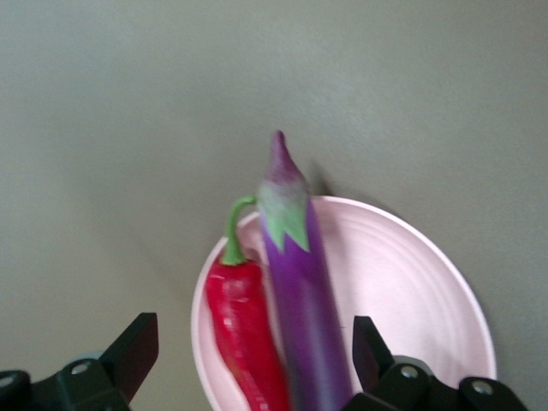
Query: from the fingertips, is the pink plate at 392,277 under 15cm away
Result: yep
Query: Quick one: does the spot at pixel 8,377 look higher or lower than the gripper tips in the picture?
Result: lower
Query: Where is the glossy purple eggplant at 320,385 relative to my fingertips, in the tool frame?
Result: 3.5cm right, 4.0cm down and 2.0cm forward
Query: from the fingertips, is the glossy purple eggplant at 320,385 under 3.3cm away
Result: nope
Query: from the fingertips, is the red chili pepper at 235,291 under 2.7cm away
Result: nope
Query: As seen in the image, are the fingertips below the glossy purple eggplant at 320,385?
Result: nope
